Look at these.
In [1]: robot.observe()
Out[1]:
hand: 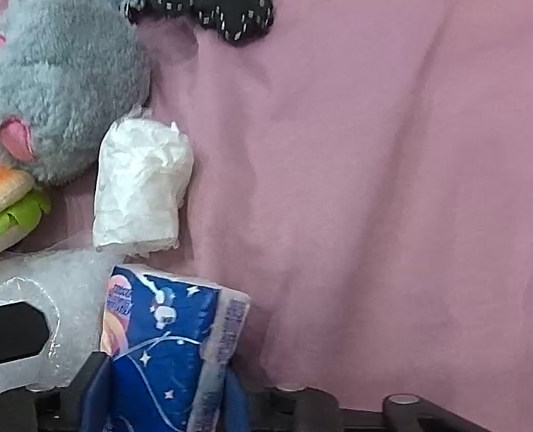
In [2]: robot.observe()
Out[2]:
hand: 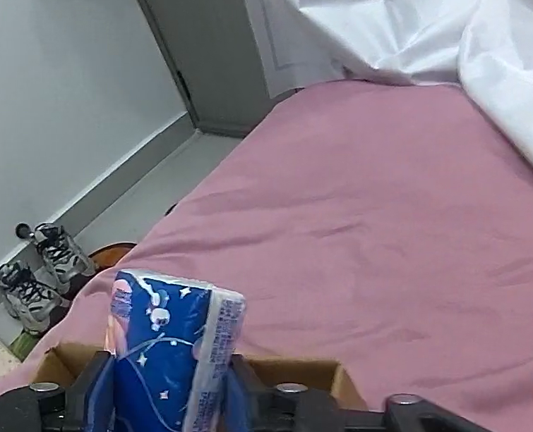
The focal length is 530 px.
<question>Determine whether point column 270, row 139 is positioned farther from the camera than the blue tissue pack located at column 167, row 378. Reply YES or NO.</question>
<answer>YES</answer>
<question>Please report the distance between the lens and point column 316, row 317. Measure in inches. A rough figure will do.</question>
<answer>approximately 13 in</answer>
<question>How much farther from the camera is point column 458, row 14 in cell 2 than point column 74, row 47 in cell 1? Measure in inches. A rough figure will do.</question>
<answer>13 in</answer>
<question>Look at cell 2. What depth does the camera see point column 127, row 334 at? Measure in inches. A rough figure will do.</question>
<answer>approximately 5 in</answer>
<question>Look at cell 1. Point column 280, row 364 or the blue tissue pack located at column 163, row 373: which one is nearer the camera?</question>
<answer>the blue tissue pack located at column 163, row 373</answer>
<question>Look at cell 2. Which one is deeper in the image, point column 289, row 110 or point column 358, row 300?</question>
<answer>point column 289, row 110</answer>
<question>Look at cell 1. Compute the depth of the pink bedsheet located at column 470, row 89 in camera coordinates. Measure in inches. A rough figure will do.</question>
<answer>approximately 7 in</answer>
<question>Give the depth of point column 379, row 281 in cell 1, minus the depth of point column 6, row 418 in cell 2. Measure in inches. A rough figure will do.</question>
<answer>4 in</answer>
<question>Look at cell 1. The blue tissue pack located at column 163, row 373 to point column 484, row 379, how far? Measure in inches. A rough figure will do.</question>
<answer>approximately 4 in</answer>
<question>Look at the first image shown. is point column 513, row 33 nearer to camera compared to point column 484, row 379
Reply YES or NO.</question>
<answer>NO</answer>
